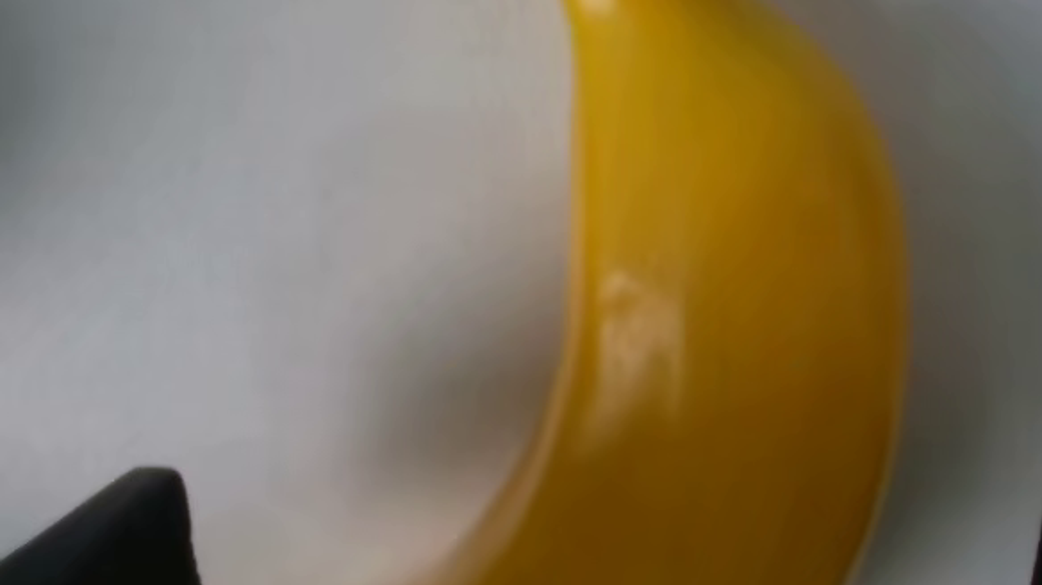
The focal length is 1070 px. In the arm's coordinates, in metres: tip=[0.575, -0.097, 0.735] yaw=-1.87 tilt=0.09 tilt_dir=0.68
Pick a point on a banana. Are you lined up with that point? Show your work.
Banana: pixel (752, 332)
Spot straight below the gripper: (608, 507)
Error right in the image ≈ 0.015 m
Error up in the image ≈ 0.021 m
Image right, in the arm's axes = (cos(yaw), sin(yaw)) = (cos(-1.87), sin(-1.87)) = (-0.295, -0.956)
Image up, in the arm's axes = (-sin(yaw), cos(yaw)) = (0.956, -0.295)
Move = error right * image right + error up * image up = 0.015 * (-0.295, -0.956) + 0.021 * (0.956, -0.295) = (0.016, -0.021) m
New position = tip + move = (0.575, -0.097) + (0.016, -0.021) = (0.591, -0.118) m
Distance to move = sqrt(0.016^2 + (-0.021)^2) = 0.026 m
Lined up (within 0.02 m)? 0.026 >= 0.02, so no
